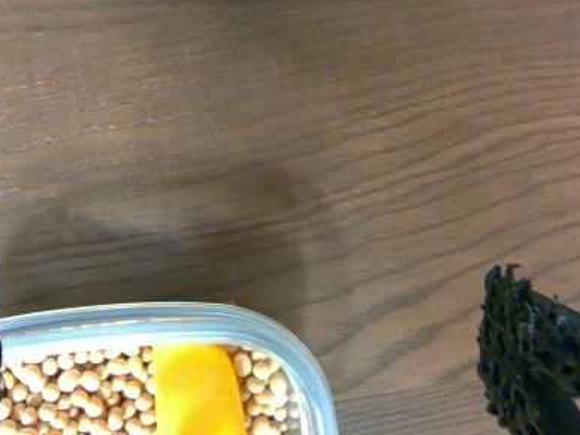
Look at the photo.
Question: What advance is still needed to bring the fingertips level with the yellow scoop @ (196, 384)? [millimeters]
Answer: ~48 millimeters

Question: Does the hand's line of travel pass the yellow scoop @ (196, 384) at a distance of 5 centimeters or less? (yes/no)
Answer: no

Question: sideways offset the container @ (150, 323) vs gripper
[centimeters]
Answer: left by 2.5 centimeters

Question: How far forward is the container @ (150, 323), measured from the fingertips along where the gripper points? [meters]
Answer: ~0.051 meters

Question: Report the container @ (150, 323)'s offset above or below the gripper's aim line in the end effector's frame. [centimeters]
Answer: down by 4.3 centimeters

